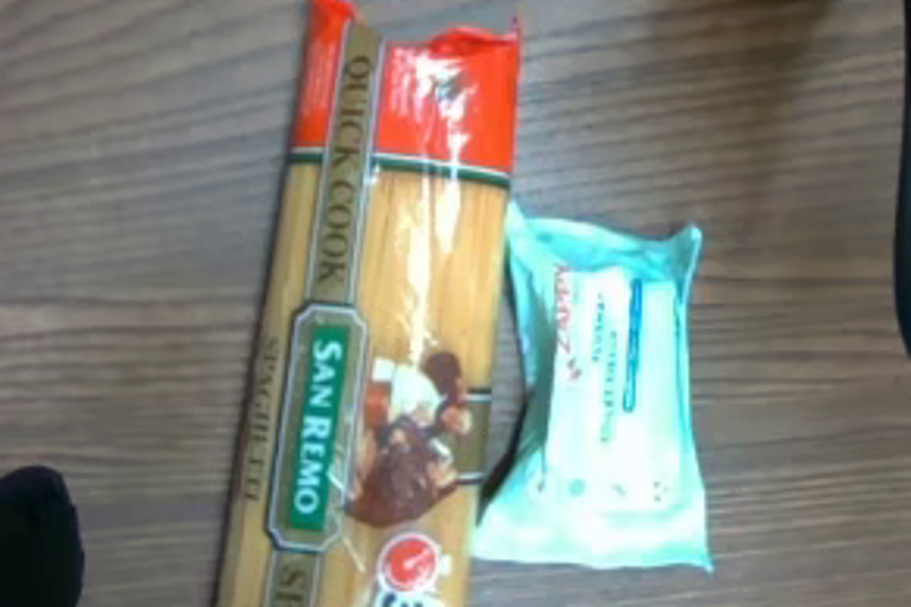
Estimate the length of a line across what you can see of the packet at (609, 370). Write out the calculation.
Physical span ~ 12.3 cm
Opposite edges: (592, 565), (622, 234)
Span in the image = sqrt((622 - 592)**2 + (565 - 234)**2) = 332 px
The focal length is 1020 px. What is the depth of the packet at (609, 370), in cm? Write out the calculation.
Depth = focal length * physical span / span in the image = 1020 * 12.3 / 332 = 37.8 cm
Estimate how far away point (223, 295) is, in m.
0.368
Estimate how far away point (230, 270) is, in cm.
37.0
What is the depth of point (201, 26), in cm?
38.1
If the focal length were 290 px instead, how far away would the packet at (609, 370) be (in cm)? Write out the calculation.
Depth = focal length * physical span / span in the image = 290 * 12.3 / 332 = 10.7 cm
